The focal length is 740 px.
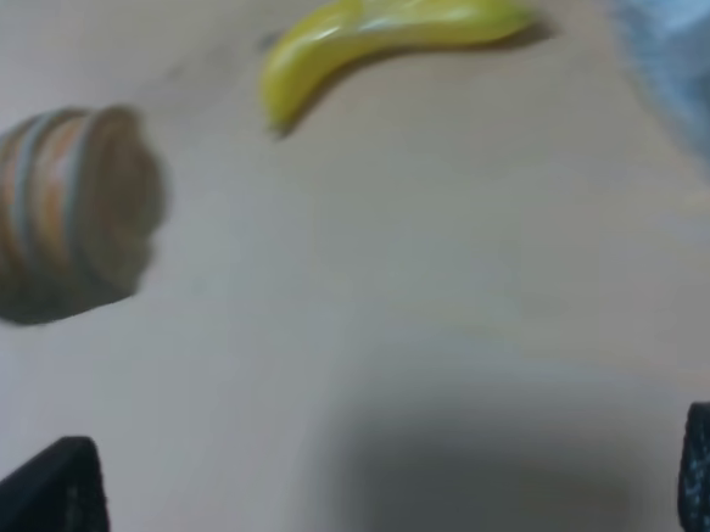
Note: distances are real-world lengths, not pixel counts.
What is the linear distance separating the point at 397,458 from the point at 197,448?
0.130m

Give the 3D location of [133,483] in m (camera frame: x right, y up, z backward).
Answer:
(-0.131, -0.129, -0.446)

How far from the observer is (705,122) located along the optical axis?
31.8cm

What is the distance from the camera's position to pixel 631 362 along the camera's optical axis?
0.330m

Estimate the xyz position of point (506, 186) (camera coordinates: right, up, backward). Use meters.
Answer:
(0.081, 0.043, -0.399)

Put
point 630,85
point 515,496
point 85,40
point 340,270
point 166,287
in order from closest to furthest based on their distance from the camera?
point 515,496 < point 630,85 < point 340,270 < point 166,287 < point 85,40

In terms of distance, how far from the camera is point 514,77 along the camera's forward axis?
426mm

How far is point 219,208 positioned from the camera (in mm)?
499

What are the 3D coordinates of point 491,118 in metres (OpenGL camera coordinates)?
(0.078, 0.084, -0.422)

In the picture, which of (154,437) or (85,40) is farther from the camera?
(85,40)

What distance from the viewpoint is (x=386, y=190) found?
0.435 metres

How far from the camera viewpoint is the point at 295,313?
433mm

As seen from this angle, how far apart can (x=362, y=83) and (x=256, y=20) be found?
128mm

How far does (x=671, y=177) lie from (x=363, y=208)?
0.552 feet

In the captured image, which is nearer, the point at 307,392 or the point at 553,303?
the point at 553,303

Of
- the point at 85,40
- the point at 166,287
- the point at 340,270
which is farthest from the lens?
the point at 85,40

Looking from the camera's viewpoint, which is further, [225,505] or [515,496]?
[225,505]

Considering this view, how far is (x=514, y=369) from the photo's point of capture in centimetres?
35.6

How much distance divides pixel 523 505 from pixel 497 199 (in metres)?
0.158

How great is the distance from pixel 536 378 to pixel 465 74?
0.632ft

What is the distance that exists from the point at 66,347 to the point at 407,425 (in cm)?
27.5

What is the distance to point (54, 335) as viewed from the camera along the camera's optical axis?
537 mm

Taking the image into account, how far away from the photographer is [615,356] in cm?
33.5
